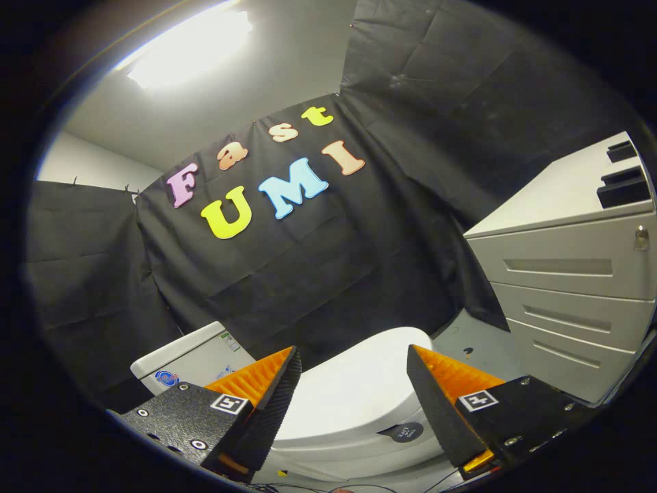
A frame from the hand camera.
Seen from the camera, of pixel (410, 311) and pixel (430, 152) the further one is pixel (410, 311).
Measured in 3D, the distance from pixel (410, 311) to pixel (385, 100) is 149.7 cm.
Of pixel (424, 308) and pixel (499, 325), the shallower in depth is pixel (499, 325).
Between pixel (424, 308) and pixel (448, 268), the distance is 34.1 cm.
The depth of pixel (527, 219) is 21.2 cm.
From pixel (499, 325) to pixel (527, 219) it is 100.6 cm.
